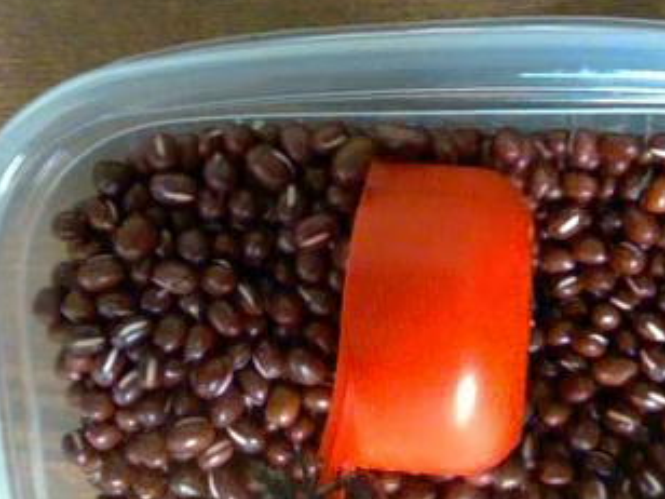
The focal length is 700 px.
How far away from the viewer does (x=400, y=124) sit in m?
0.123

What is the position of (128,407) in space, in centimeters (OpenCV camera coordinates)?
(-3.8, 3.0, 13.1)

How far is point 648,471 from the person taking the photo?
5.25 inches

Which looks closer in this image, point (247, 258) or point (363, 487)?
point (363, 487)

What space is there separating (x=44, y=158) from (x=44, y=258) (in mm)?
21

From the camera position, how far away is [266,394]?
130mm

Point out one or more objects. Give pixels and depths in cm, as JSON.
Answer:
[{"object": "red scoop", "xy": [428, 320], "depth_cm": 10.5}]

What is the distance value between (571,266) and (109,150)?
8.5 centimetres

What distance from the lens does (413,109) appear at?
12.1 cm

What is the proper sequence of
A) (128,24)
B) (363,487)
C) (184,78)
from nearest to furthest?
1. (363,487)
2. (184,78)
3. (128,24)

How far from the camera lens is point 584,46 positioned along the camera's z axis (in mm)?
96

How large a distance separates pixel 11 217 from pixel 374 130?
0.063 metres

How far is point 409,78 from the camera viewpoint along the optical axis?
4.26 inches

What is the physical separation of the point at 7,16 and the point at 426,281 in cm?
14.3

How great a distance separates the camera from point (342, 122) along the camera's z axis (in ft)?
0.408

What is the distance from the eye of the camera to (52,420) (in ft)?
0.431

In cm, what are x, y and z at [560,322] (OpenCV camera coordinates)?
(4.3, 1.4, 13.3)

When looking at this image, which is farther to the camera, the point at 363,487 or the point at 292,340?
the point at 292,340
